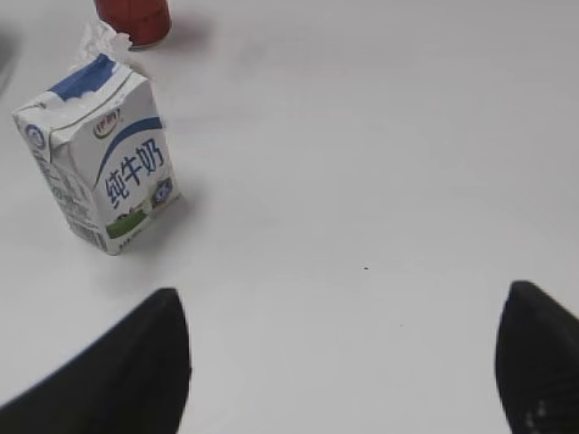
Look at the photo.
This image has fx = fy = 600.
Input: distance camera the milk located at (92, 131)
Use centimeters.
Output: 33.4 centimeters
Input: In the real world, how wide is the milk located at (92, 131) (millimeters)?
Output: 74 millimeters
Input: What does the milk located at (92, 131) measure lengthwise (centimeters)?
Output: 10.9 centimeters
